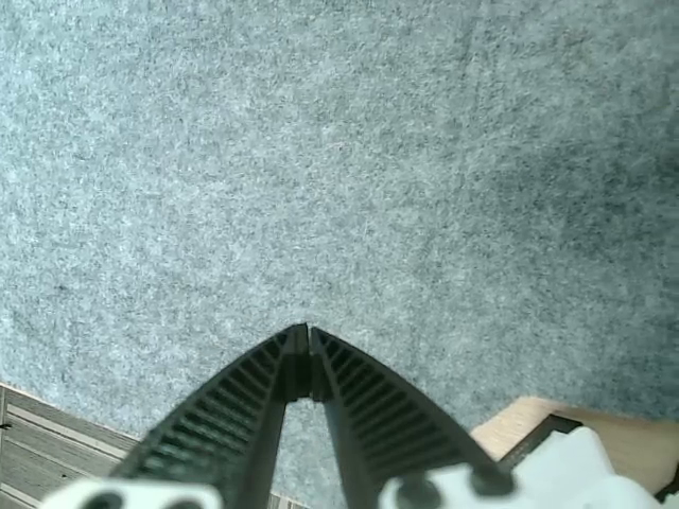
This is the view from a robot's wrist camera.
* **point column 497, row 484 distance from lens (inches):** 2.9
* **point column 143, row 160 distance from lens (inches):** 10.7
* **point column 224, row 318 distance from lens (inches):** 10.3
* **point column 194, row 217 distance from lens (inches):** 10.4
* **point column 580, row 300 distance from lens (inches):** 8.0
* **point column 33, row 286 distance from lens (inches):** 12.0
